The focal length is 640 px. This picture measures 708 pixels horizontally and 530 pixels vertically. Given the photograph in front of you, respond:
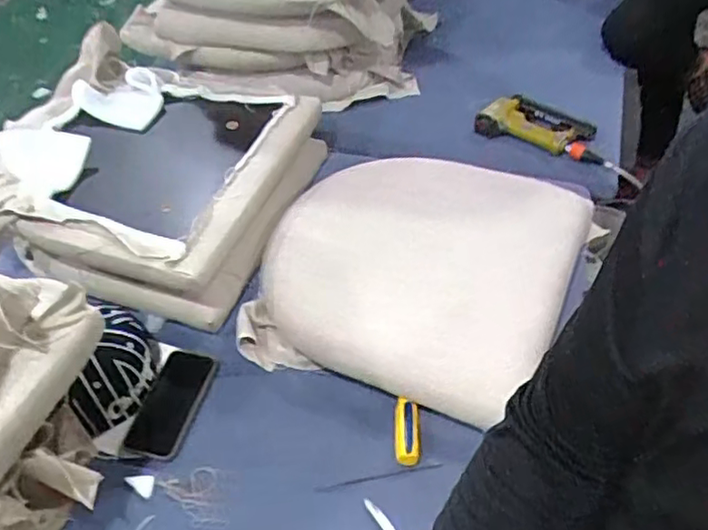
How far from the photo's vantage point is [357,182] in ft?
3.336

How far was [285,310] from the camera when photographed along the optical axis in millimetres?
948

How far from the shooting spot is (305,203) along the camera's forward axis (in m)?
1.020

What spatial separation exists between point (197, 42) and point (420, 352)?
817 mm

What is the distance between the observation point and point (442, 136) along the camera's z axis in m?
1.317

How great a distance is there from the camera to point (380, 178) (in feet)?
3.353

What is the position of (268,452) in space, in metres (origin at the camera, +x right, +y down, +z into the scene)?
(-0.114, 0.250, 0.850)

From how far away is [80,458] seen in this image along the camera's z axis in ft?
2.716

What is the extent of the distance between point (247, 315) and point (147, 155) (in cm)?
32.8

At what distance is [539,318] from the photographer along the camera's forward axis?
881 millimetres

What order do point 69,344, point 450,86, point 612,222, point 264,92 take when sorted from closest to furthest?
1. point 69,344
2. point 612,222
3. point 264,92
4. point 450,86

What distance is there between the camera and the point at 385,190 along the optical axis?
3.288 feet

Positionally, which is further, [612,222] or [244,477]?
[612,222]

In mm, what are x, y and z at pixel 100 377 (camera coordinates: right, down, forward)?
(-338, 151, 849)

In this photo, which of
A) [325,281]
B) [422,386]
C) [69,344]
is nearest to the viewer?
[69,344]

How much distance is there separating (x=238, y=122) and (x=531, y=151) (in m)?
0.515

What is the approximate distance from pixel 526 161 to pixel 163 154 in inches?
24.15

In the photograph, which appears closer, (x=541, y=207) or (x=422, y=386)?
(x=422, y=386)

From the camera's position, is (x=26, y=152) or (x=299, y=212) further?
(x=26, y=152)

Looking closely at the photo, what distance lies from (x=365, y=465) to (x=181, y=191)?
1.877 feet

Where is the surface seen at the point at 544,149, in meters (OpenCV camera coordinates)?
(0.337, -0.205, 1.129)

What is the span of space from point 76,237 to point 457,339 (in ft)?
1.875

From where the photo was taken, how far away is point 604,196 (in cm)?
105.8
